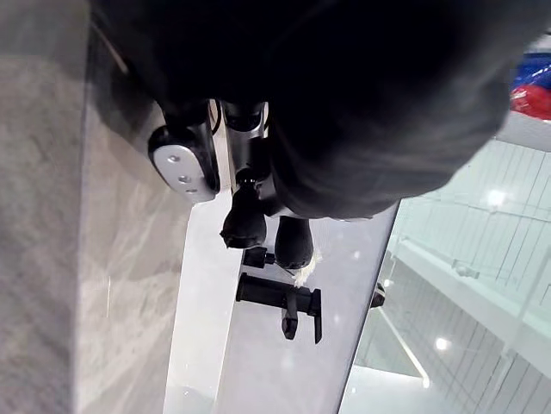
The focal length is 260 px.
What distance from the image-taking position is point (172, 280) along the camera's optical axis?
0.145 m

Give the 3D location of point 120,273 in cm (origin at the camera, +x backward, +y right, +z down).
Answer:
(-8.7, -5.4, 1.9)

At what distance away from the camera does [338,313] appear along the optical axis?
0.554 m

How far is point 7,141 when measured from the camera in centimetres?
5.4

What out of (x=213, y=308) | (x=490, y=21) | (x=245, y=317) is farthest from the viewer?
(x=245, y=317)

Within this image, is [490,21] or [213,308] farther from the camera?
[213,308]

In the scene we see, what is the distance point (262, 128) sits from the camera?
0.100m

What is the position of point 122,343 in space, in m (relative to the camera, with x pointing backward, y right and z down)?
(-0.096, -0.059, 0.047)

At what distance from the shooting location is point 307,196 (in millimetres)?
67

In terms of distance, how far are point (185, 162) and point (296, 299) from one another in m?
0.430

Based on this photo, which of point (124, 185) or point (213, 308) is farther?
point (213, 308)

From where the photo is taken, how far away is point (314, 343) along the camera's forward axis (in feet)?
1.858

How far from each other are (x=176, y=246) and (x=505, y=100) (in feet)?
0.474

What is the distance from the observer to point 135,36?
54 mm

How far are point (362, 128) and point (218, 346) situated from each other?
474mm

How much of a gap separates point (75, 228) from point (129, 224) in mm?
29

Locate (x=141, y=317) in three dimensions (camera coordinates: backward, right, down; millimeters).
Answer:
(-109, -59, 42)

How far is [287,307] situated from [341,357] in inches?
8.68

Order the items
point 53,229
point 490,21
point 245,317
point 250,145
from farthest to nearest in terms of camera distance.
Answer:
point 245,317 > point 250,145 > point 53,229 > point 490,21

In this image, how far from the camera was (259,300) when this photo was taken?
490 millimetres

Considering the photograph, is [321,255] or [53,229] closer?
[53,229]

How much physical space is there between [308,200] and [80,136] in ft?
0.185

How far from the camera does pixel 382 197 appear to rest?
0.065 m
